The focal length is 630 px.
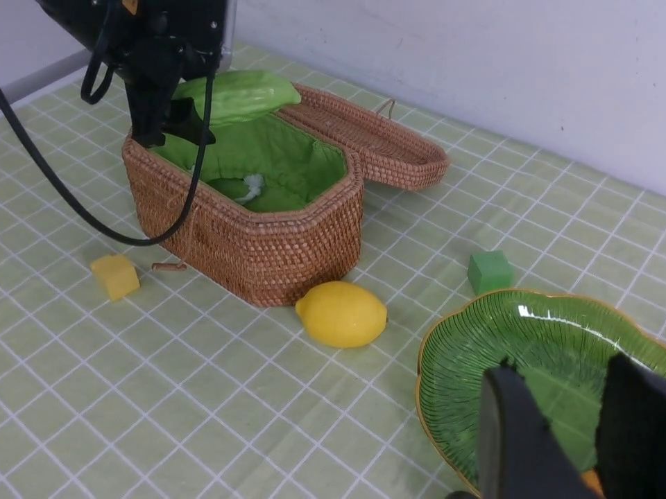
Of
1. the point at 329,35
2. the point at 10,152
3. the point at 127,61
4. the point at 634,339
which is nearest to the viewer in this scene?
the point at 127,61

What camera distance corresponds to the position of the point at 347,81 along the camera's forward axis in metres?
1.045

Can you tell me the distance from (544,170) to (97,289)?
58.3 cm

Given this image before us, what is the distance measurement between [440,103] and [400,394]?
0.515 meters

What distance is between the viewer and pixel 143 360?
0.626 metres

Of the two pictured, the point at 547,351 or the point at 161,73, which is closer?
the point at 161,73

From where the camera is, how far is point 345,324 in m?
0.597

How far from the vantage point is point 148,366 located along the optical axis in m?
0.621

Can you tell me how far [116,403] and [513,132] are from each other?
25.05 inches

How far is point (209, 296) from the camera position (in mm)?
689

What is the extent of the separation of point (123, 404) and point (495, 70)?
0.638 metres

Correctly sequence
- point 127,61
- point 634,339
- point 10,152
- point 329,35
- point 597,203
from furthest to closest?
point 329,35 → point 10,152 → point 597,203 → point 634,339 → point 127,61

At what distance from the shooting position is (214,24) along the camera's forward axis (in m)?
0.513

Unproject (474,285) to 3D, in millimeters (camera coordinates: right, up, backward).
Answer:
(153, -40, -684)

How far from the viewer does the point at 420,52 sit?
0.932 metres

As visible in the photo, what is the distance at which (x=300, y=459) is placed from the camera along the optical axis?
550mm

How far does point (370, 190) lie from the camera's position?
2.695ft

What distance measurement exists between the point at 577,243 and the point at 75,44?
2.972ft

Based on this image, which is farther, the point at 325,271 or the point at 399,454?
the point at 325,271

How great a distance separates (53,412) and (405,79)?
680 mm

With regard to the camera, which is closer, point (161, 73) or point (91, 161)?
point (161, 73)

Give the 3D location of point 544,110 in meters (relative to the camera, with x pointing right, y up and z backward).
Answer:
(0.282, 0.186, -0.855)

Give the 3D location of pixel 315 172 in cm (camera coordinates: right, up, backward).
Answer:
(-2.0, 8.8, -71.8)
